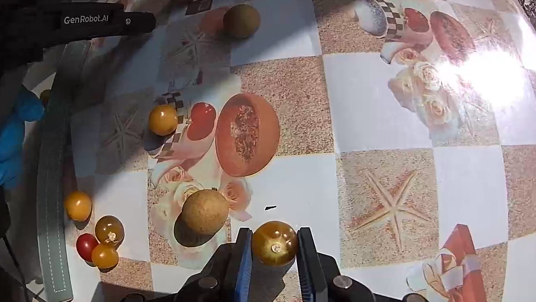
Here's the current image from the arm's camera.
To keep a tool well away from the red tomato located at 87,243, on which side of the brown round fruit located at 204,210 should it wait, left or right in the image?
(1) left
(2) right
(2) right
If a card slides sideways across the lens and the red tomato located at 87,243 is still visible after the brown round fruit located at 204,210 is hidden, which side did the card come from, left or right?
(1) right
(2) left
(1) right
